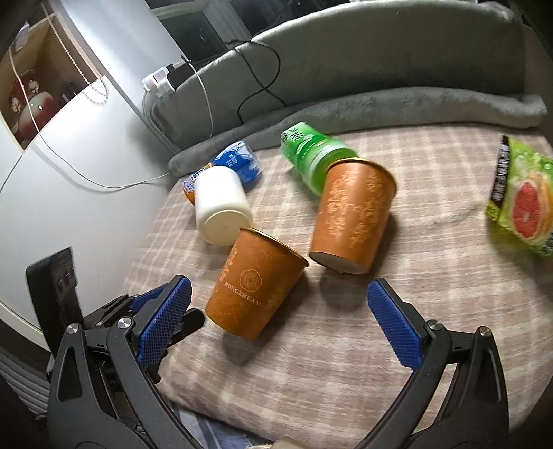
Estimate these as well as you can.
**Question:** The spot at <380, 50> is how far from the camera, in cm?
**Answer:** 21.0 cm

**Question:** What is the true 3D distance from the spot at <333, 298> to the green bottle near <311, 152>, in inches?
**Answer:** 5.7 in

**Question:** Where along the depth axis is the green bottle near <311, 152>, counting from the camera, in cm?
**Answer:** 21.2 cm

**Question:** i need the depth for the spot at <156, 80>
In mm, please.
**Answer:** 343 mm

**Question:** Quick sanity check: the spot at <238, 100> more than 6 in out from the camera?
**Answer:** yes

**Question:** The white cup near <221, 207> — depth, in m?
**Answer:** 0.227 m

